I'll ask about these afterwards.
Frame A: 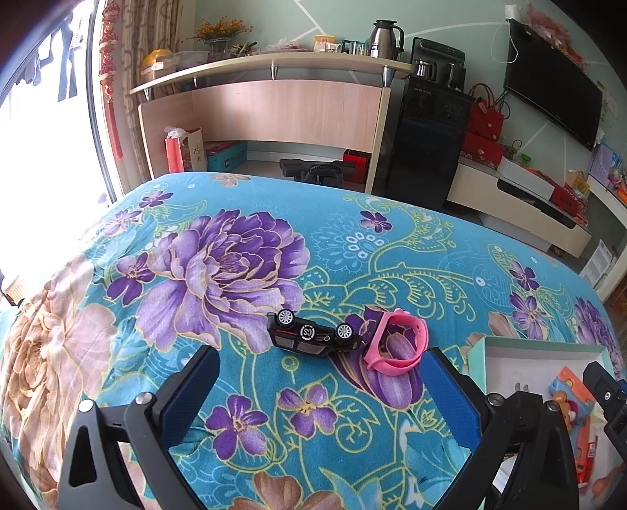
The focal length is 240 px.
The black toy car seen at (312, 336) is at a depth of 166 millimeters.
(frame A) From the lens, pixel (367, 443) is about 136 millimeters away.
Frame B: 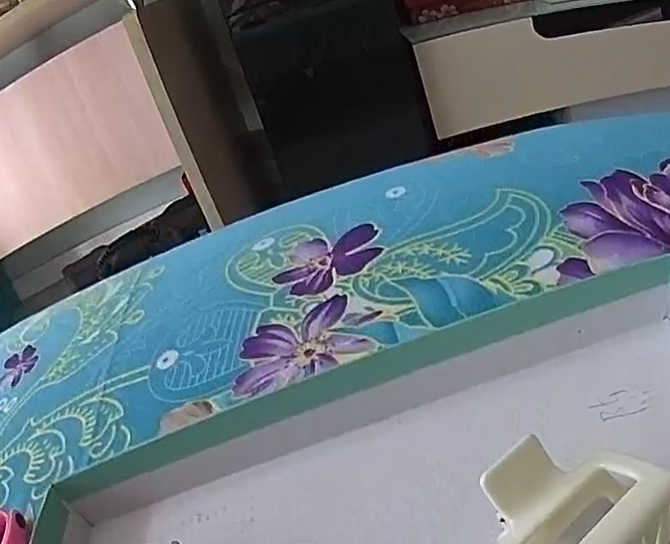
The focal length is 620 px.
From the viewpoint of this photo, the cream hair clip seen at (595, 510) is 154 millimeters away.
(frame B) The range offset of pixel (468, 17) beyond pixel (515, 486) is 1136 millimeters.
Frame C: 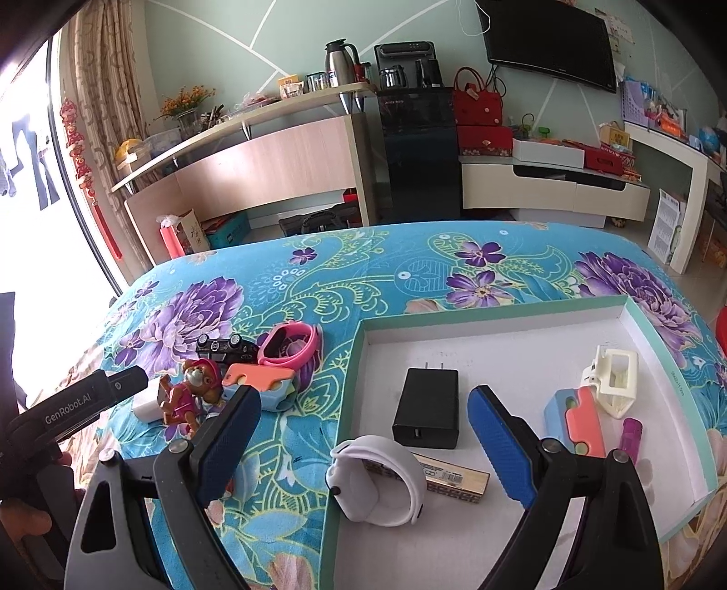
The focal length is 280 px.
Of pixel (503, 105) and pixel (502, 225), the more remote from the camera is pixel (503, 105).
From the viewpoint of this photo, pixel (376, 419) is 197 millimeters away.
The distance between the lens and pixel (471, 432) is 172 millimeters.
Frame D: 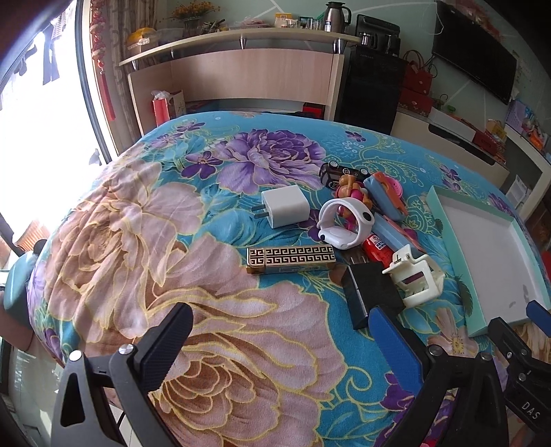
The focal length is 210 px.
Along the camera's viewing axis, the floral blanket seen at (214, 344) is 148 millimeters out.
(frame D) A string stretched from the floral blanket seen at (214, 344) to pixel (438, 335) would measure 208 millimeters.
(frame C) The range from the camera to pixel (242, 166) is 1295 millimeters.
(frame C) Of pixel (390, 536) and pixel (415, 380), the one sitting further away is pixel (415, 380).
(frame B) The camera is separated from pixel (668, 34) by 1191 millimeters.
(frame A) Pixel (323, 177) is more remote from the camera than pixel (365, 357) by 818 millimeters.
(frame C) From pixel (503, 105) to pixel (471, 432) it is 1663 millimeters.
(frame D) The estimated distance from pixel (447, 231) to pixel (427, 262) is 121 millimeters.
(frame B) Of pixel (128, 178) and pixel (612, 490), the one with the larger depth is pixel (128, 178).
